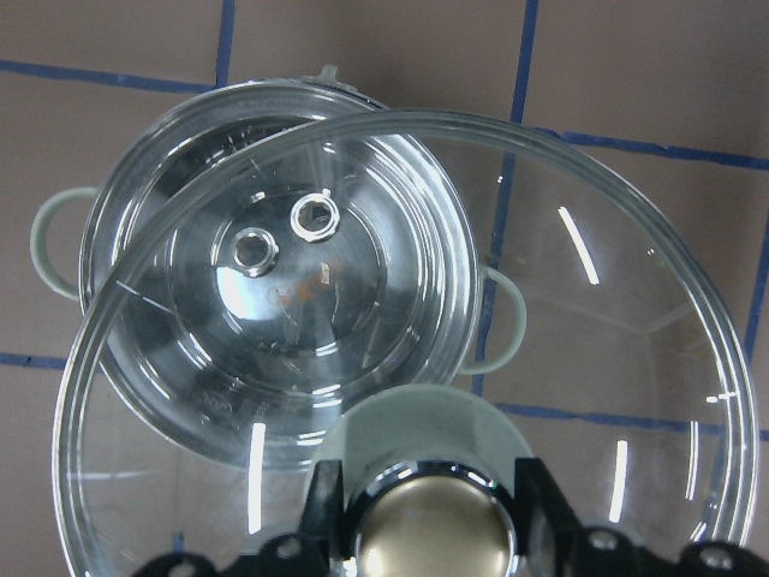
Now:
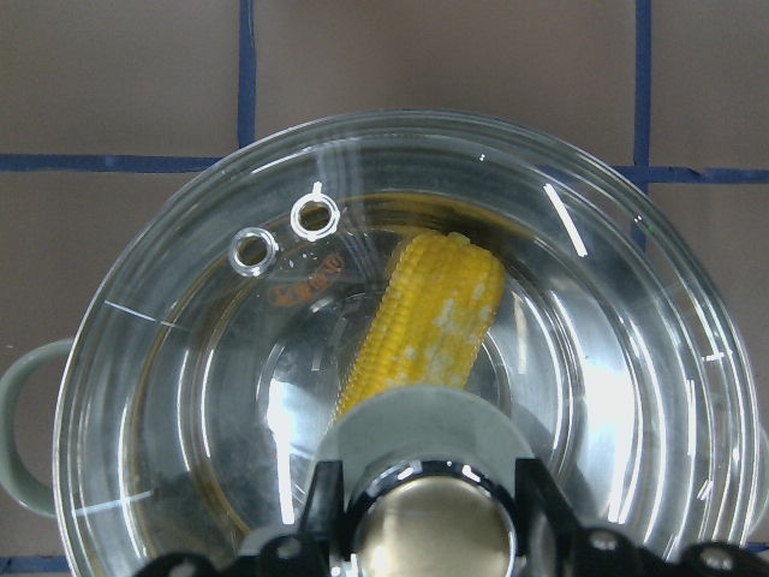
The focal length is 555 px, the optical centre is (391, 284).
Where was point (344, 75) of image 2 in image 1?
[298, 31]
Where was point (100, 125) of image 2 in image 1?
[115, 51]
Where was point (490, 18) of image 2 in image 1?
out of view
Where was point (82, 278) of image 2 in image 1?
[94, 163]
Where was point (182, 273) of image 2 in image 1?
[157, 153]
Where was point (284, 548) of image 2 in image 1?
on the gripper
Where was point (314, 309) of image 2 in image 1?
[256, 201]
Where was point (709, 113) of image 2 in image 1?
[573, 89]
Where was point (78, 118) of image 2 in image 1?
[99, 44]
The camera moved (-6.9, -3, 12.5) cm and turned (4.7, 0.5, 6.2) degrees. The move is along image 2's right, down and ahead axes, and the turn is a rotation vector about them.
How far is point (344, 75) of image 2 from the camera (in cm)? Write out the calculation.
Same point in image 1: (298, 31)
Lens distortion: small
With the camera's turn undone = (298, 31) rotated by (-4.7, -0.5, -6.2) degrees = (273, 95)
Disparity in x = 273 - 344 = -71 px
Pixels from centre = 273 - 391 = -118 px
Depth = (focal length * move right - pixels from centre * move ahead) / disparity = (555 * (-6.9) - (-118) * 12.5) / (-71) = (-3829.5 - (-1475)) / (-71) = -2354.5 / (-71) = 33.2 cm
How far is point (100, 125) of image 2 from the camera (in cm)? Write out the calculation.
Same point in image 1: (115, 51)
Lens distortion: small
With the camera's turn undone = (115, 51) rotated by (-4.7, -0.5, -6.2) degrees = (96, 132)
Disparity in y = 132 - 125 = 7 px, too small to triangulate
Depth ~ 32.4 cm
